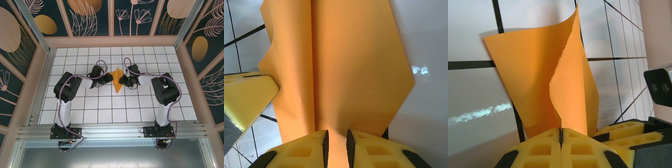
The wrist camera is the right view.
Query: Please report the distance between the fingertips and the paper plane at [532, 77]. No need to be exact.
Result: It's 0.04 metres.
